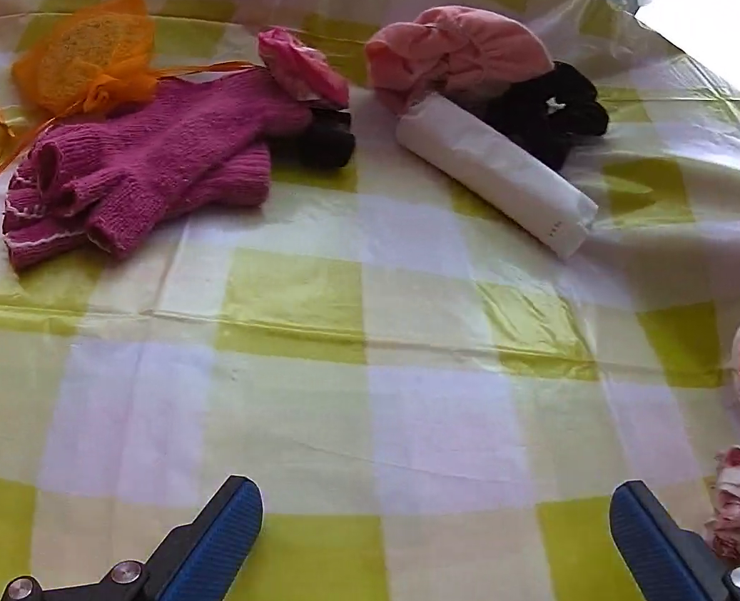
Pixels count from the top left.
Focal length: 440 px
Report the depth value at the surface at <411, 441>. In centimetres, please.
14.3 cm.
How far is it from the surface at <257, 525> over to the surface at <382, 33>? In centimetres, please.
27.5 cm.
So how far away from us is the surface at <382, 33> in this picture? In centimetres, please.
24.7 cm.
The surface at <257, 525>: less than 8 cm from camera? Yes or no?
No.
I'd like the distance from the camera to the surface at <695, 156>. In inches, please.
9.3 in.
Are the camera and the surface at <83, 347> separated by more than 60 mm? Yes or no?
Yes.
